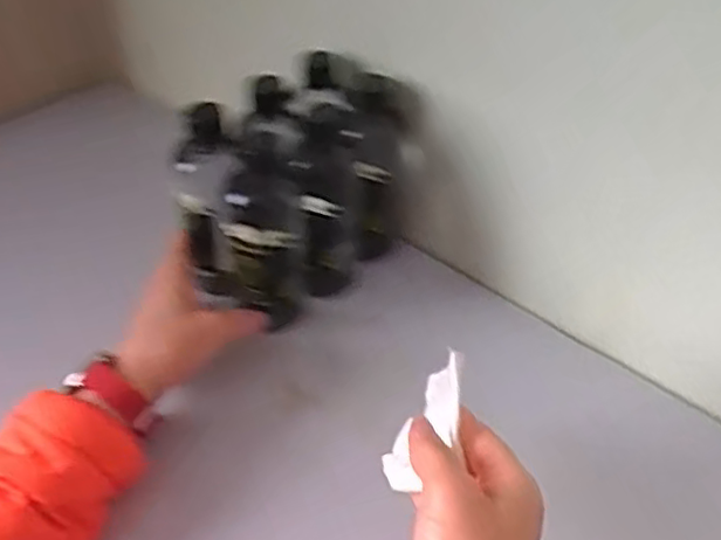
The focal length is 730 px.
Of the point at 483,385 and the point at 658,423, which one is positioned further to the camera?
the point at 483,385

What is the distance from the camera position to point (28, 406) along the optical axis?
0.444m

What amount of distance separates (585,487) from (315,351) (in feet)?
0.735

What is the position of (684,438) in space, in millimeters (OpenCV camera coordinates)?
(227, 119, 522)

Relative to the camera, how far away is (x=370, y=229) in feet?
2.144

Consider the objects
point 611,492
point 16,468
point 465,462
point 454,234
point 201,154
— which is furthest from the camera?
point 454,234

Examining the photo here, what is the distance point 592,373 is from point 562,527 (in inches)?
5.79

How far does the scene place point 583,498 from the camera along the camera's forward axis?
0.483 metres

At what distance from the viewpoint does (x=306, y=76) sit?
2.107 feet

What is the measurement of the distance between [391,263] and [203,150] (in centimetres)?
20.8

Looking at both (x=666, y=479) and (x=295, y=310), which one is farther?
(x=295, y=310)

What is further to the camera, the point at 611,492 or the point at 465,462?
the point at 611,492

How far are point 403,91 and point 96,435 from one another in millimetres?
348

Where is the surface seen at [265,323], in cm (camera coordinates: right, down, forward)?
(-7.5, 4.2, 56.9)

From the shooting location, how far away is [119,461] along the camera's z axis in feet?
1.470

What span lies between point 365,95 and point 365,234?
12.7 cm

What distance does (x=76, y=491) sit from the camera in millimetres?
430

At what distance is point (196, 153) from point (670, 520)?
0.417 meters

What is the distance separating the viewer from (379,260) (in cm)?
66.9

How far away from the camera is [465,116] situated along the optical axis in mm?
599

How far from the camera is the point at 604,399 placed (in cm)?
55.4

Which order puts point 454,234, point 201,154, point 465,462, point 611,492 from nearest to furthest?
point 465,462 → point 611,492 → point 201,154 → point 454,234

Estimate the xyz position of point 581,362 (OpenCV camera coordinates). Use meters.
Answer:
(0.175, 0.074, 0.587)
